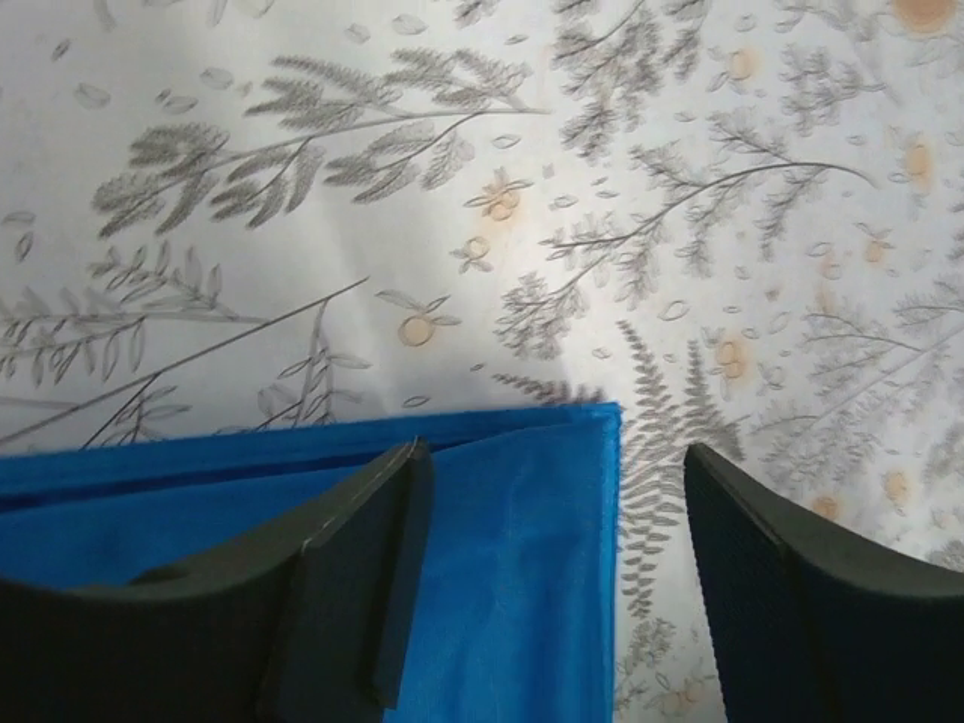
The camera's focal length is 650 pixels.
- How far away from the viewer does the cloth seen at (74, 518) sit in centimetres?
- Close to 14.2 cm.
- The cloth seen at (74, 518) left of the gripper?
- Yes.
